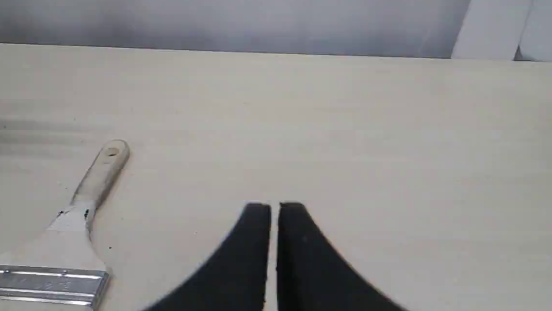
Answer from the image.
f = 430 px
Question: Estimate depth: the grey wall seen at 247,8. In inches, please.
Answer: 26.4

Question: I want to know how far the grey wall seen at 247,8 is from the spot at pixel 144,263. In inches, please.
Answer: 18.3

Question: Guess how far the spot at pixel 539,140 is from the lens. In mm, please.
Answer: 497

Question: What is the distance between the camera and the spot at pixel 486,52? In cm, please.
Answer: 68.6

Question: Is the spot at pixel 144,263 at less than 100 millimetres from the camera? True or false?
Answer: False.

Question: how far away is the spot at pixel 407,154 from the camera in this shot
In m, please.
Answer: 0.463

